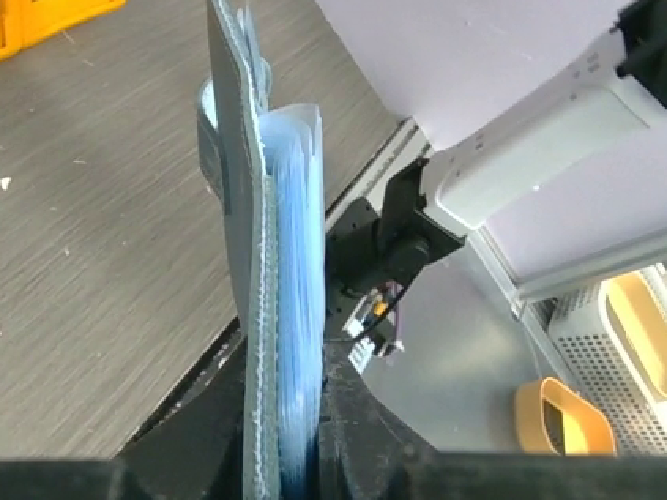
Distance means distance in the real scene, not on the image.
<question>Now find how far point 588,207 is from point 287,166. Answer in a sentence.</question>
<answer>The actual distance between point 287,166 and point 588,207 is close to 0.824 metres.</answer>
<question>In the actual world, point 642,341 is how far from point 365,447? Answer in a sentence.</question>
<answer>Measured point to point, point 642,341 and point 365,447 are 1.025 metres apart.</answer>
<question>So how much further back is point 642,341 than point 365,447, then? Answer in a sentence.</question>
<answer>The distance from the camera to point 642,341 exceeds that to point 365,447 by 0.918 metres.</answer>
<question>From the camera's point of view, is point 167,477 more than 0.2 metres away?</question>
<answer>no</answer>
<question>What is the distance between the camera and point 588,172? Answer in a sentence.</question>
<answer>Looking through the camera, point 588,172 is about 0.854 metres away.</answer>
